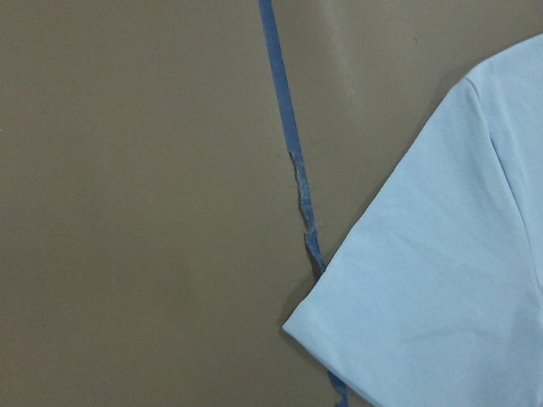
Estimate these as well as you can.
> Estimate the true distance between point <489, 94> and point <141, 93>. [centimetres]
27.2
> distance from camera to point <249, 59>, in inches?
11.2
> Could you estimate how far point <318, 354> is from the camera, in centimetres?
24.7
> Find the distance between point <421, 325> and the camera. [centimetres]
26.7
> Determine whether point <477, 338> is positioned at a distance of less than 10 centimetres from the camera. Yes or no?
no
